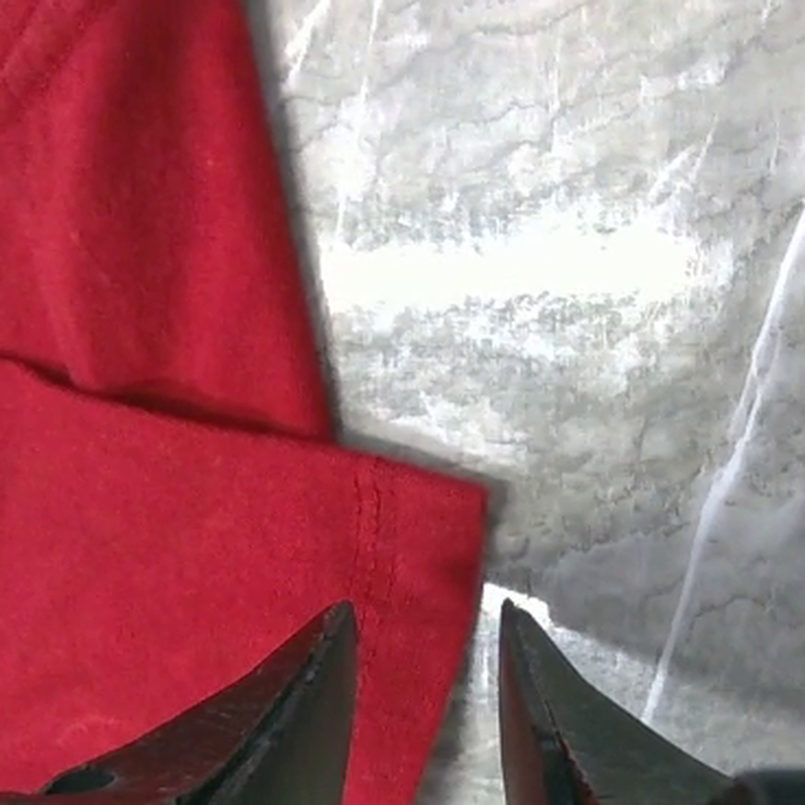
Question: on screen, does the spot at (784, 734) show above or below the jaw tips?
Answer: below

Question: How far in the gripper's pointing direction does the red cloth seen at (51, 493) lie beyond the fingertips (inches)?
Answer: 2

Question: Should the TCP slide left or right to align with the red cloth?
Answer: left

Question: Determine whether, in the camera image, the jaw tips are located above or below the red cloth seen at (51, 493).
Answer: below

